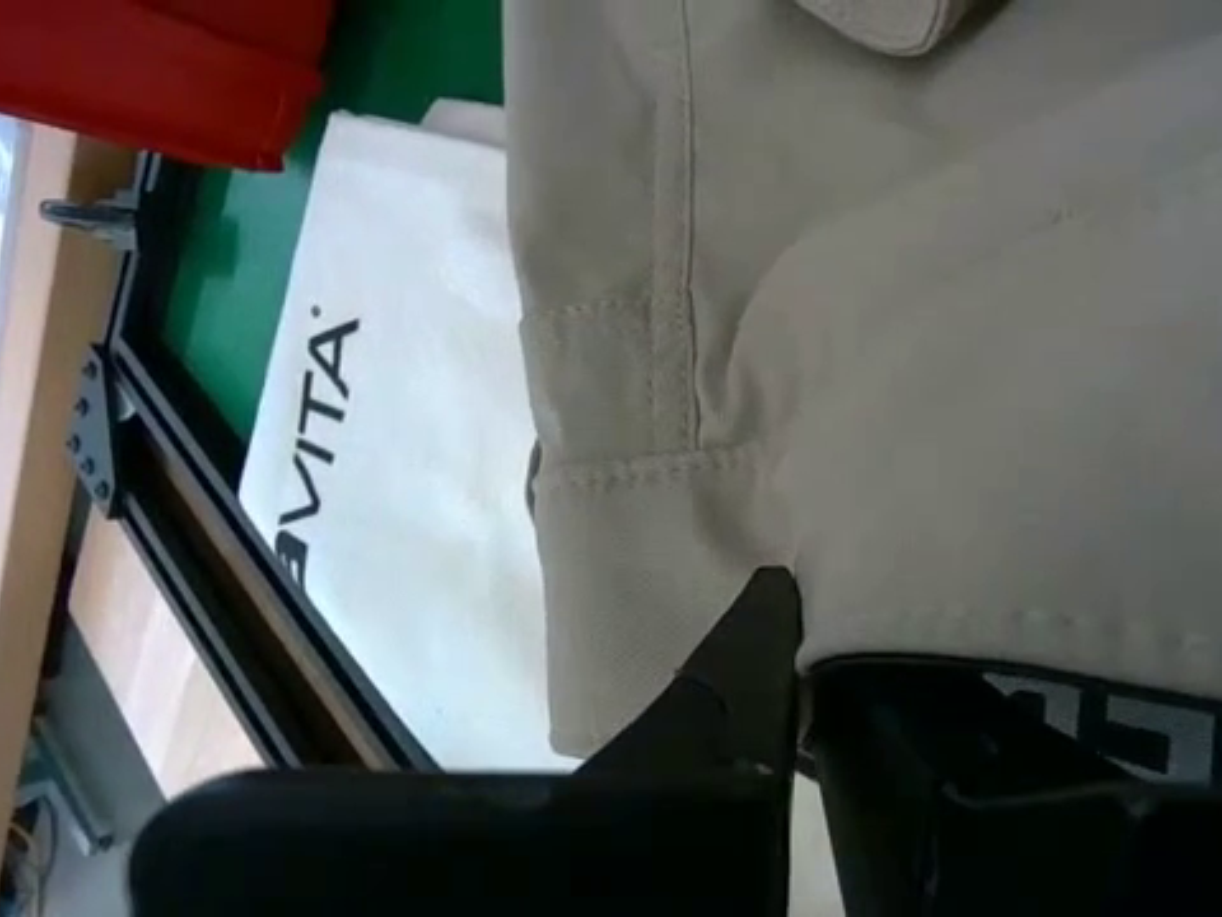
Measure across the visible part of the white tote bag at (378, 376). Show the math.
Real span ≈ 19.2 cm
Edges: (347, 112), (422, 752)
Span in the image = √((422 − 347)² + (752 − 112)²) = 644 px
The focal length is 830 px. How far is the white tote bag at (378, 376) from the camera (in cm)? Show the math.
Depth = focal length × real span / span in the image = 830 × 19.2 / 644 = 24.7 cm
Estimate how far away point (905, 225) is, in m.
0.140
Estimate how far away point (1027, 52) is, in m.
0.134
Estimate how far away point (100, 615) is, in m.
0.439
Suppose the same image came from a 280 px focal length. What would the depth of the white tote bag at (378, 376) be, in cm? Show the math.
Depth = focal length × real span / span in the image = 280 × 19.2 / 644 = 8.3 cm
